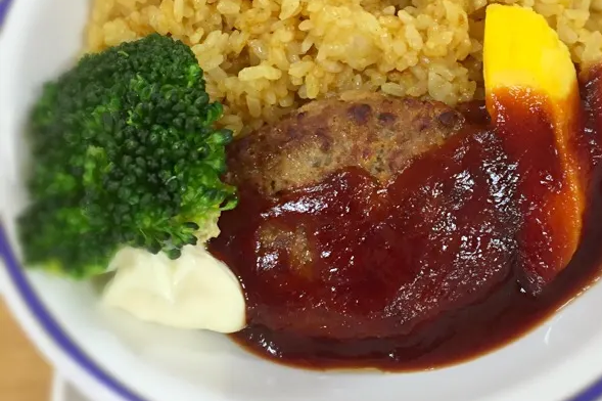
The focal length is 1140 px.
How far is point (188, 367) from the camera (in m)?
0.301
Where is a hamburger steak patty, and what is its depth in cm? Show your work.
Pixel: (366, 218)
Opposite edges: (215, 253), (509, 185)
Size in the image = √((509 − 215)² + (253 − 185)²) = 302 px
Real size ≈ 8.1 cm
Depth = focal length × real size ÷ size in the image = 1140 × 8.1 ÷ 302 = 30.6 cm
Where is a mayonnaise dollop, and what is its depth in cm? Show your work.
Pixel: (177, 290)
Opposite edges: (111, 276), (244, 303)
Size in the image = √((244 − 111)² + (303 − 276)²) = 136 px
Real size ≈ 3.6 cm
Depth = focal length × real size ÷ size in the image = 1140 × 3.6 ÷ 136 = 30.2 cm
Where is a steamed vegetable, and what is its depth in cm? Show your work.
Pixel: (545, 113)
Opposite edges: (516, 8), (555, 276)
Size in the image = √((555 − 516)² + (276 − 8)²) = 271 px
Real size ≈ 7.3 cm
Depth = focal length × real size ÷ size in the image = 1140 × 7.3 ÷ 271 = 30.7 cm
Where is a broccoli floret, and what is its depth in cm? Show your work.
Pixel: (123, 158)
Opposite edges: (57, 272), (188, 47)
Size in the image = √((188 − 57)² + (272 − 47)²) = 260 px
Real size ≈ 6.8 cm
Depth = focal length × real size ÷ size in the image = 1140 × 6.8 ÷ 260 = 29.8 cm
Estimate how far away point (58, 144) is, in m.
0.303
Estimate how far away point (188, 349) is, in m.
0.306
